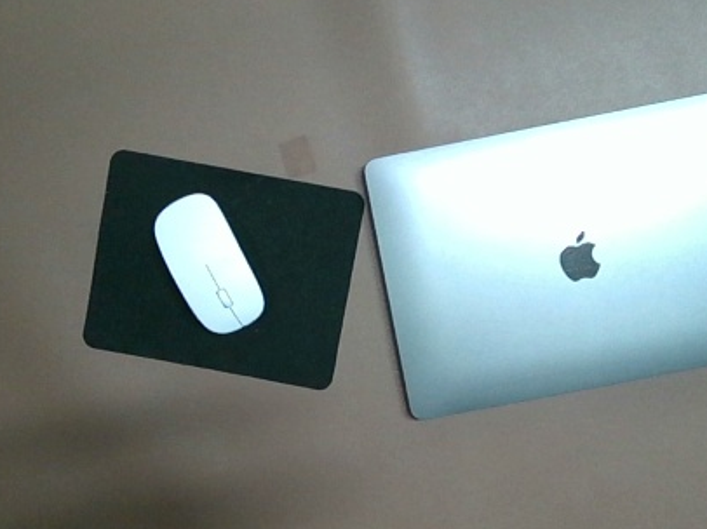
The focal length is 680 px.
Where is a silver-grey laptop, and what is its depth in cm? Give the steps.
Position in the image: (589, 253)
Edges: (553, 125), (604, 383)
Apparent size = √((604 − 553)² + (383 − 125)²) = 263 px
Physical size ≈ 20.7 cm
Distance from the camera = focal length × physical size ÷ apparent size = 680 × 20.7 ÷ 263 = 53.5 cm
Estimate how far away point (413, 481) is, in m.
0.554
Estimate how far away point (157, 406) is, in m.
0.553
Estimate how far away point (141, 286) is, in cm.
54.4
